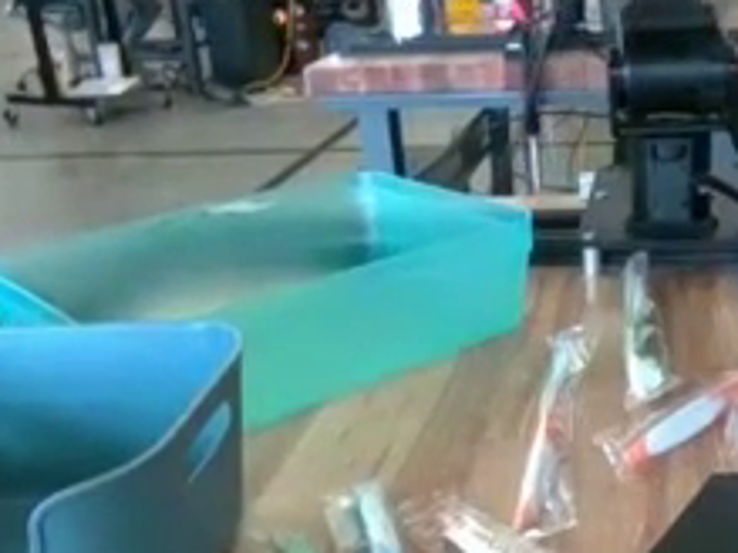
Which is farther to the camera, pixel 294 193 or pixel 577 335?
pixel 294 193

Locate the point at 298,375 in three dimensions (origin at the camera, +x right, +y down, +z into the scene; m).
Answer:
(-0.033, 0.052, 0.585)

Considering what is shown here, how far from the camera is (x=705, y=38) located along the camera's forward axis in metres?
0.688

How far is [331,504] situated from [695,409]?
0.178 m

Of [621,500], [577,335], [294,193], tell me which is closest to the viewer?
[621,500]

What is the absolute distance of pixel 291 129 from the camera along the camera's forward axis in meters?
5.190

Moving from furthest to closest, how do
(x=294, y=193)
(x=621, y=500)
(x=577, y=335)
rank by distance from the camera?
(x=294, y=193) → (x=577, y=335) → (x=621, y=500)

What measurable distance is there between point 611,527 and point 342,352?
0.204m

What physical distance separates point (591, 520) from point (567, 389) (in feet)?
0.430

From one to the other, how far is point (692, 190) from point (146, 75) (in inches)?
203.14

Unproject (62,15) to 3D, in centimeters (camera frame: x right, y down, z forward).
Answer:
(-133.5, -117.8, 558.6)

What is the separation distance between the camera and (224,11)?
5.314m

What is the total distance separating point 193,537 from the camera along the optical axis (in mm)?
419

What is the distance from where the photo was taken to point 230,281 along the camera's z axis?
2.518 ft

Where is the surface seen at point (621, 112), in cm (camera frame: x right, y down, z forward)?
(16.6, -10.9, 71.6)

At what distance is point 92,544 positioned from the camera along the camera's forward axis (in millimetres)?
374

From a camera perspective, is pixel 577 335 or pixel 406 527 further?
pixel 577 335

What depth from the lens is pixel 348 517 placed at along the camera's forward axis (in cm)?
46.8

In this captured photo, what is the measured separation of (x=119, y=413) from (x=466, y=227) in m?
0.261

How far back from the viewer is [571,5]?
1.814ft

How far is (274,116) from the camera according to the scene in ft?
17.975

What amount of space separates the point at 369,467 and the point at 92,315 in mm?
247
